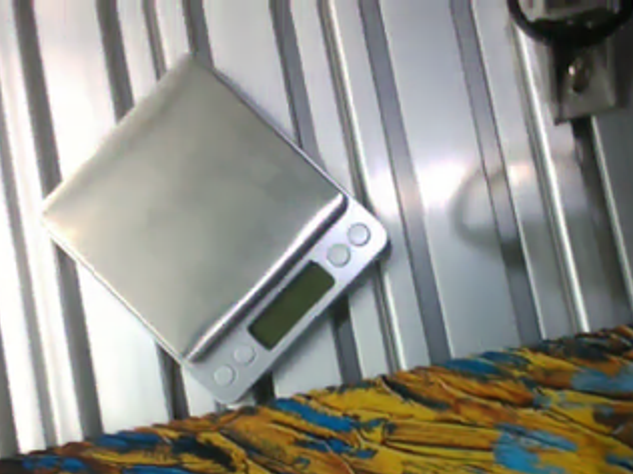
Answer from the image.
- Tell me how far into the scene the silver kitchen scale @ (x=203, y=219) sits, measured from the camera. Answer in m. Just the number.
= 0.389
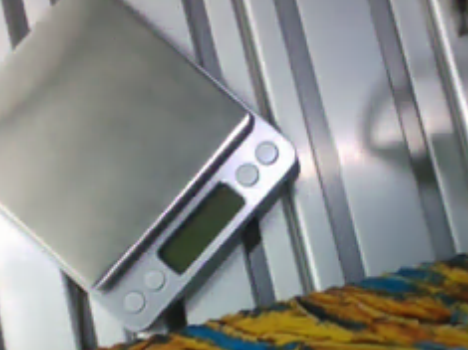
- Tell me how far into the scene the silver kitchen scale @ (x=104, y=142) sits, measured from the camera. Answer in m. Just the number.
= 0.380
